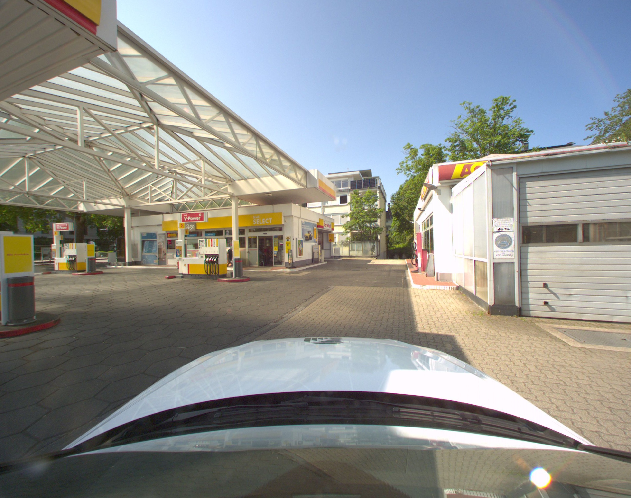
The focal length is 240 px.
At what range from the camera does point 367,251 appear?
96.6ft

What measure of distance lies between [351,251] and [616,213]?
28320 mm

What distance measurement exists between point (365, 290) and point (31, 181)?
70.4 ft

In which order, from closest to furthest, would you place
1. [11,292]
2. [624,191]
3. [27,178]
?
[624,191]
[11,292]
[27,178]

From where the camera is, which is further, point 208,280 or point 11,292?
point 208,280

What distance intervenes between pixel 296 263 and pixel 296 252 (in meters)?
0.75

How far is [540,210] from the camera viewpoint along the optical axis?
5056mm

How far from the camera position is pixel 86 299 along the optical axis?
23.2 ft

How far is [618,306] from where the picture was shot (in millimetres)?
4690

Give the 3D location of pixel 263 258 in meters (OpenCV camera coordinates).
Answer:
(-4.11, 0.77, 17.10)

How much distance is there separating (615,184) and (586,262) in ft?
5.25

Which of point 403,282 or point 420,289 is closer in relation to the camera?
point 420,289

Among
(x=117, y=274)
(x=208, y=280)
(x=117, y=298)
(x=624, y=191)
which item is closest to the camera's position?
(x=624, y=191)

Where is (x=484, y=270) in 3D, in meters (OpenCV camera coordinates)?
(3.85, 0.53, 5.51)

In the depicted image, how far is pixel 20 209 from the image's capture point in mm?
24103

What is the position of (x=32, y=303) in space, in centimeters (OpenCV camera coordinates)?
(-569, 108, 466)

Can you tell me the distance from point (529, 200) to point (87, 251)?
21154 mm

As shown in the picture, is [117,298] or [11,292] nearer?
[11,292]

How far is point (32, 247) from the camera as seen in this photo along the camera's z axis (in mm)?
4918

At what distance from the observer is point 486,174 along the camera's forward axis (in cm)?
531

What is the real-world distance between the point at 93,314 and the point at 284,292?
4867mm

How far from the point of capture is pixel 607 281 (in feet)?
15.5

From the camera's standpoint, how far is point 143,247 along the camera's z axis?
20.6 meters
